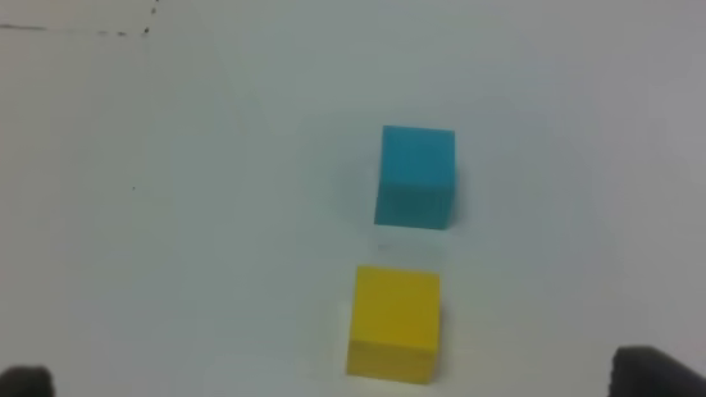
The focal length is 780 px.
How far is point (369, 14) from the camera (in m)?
0.543
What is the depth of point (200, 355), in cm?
37.9
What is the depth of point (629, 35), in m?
0.530
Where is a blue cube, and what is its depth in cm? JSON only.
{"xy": [414, 178], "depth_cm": 40.4}
